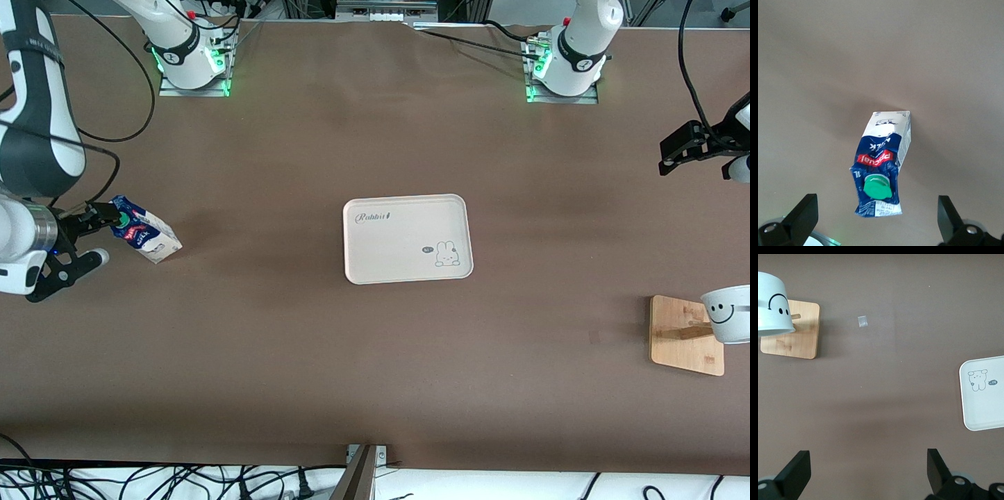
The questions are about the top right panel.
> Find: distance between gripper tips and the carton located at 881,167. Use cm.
about 8.8 cm
